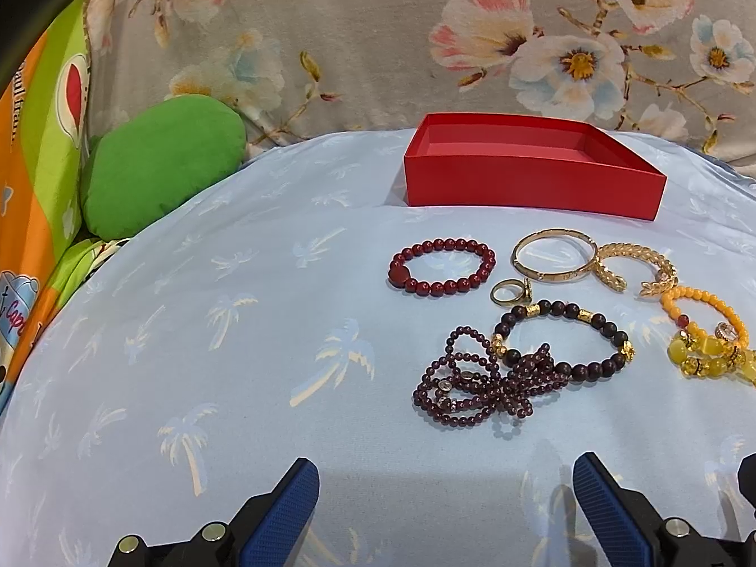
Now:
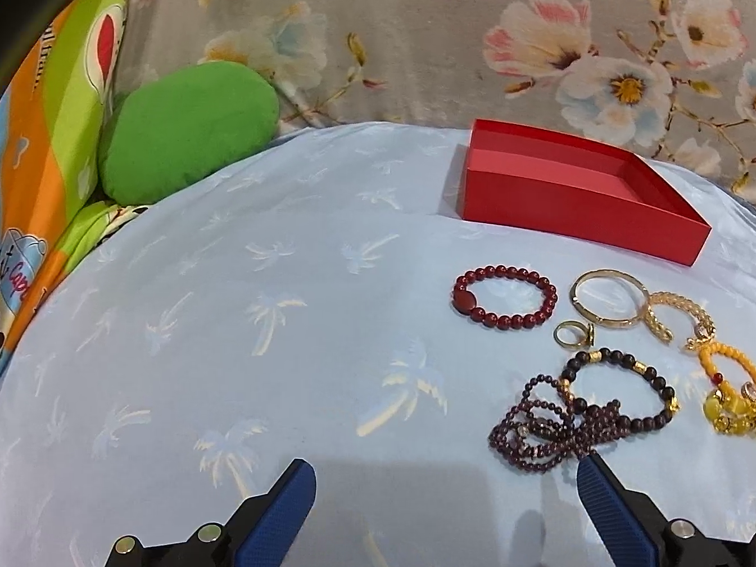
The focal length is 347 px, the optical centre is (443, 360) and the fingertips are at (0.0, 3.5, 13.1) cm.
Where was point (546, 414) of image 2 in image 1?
[471, 368]
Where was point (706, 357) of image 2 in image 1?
[668, 301]
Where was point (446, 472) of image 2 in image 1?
[369, 432]
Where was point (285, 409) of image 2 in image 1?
[232, 391]
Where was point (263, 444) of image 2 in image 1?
[212, 423]
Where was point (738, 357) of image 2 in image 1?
[708, 300]
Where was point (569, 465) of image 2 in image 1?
[501, 419]
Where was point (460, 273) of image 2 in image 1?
[397, 252]
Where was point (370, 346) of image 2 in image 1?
[309, 328]
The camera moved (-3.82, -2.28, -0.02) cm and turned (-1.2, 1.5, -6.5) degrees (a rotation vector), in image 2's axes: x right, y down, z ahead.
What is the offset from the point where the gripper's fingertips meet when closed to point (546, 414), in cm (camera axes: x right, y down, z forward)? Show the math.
Match in image 1: (471, 368)
Lens distortion: small
With the camera's turn undone = (471, 368) rotated by (1.2, -1.5, 6.5) degrees = (461, 363)
Parallax in x = 461 − 546 = -85 px
Pixels from centre = 461 − 443 = 18 px
Depth = (focal length × move right − pixels from centre × move ahead) ÷ parallax = (347 × (-3.82) − 18 × (-0.02)) ÷ (-85) = (-1325.54 − (-0.36)) ÷ (-85) = -1325.18 ÷ (-85) = 15.6 cm
Right of the camera ≈ 4.8 cm
Down from the camera ≈ 2.5 cm
From the fingertips = (right, down, depth) − fingertips = (4.8, 2.5, 15.6) − (0.0, 3.5, 13.1) = (4.8, -1.0, 2.5) cm
Would the fingertips close on that exact spot? no
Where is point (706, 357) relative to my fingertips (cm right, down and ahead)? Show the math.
Match in image 1: (668, 301)
Lens distortion: too large to triangulate
Depth ≈ 18.5 cm
Right of the camera ≈ 17.8 cm
Down from the camera ≈ -0.2 cm
From the fingertips = (right, down, depth) − fingertips = (17.8, -0.2, 18.5) − (0.0, 3.5, 13.1) = (17.8, -3.7, 5.4) cm
Would the fingertips close on that exact spot? no
